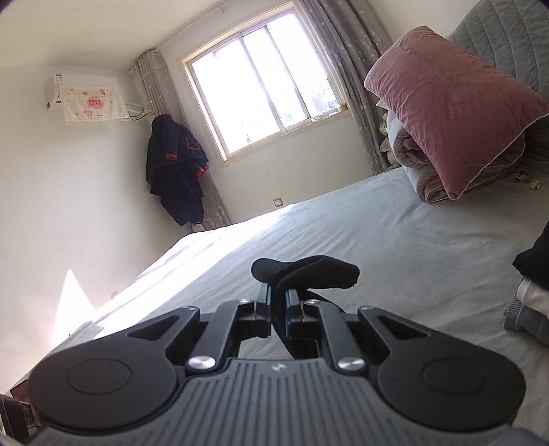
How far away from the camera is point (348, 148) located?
7.442 ft

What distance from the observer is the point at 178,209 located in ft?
7.730

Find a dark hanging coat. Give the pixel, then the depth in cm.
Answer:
(177, 172), 231.4 cm

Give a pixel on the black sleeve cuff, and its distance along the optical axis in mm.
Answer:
(309, 273), 140 mm

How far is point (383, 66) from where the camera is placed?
737mm

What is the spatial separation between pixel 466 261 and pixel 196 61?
10.118 ft

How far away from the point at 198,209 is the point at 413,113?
2.197 meters

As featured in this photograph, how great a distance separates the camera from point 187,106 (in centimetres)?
248.8

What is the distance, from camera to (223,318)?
84 mm

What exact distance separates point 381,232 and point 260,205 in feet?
6.801

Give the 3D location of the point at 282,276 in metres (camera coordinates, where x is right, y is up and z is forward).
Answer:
(0.003, -0.028, 0.144)

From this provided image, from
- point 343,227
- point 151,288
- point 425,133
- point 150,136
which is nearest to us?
point 425,133

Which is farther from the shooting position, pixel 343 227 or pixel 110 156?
pixel 110 156

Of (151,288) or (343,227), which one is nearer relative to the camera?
(343,227)

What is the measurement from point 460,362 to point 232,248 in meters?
1.150

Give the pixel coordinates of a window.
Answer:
(261, 89)

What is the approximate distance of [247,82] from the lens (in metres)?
2.380

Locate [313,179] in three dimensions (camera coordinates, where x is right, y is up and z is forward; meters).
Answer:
(0.358, 0.476, 2.463)

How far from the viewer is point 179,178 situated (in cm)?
232.1

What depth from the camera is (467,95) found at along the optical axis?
17.50 inches
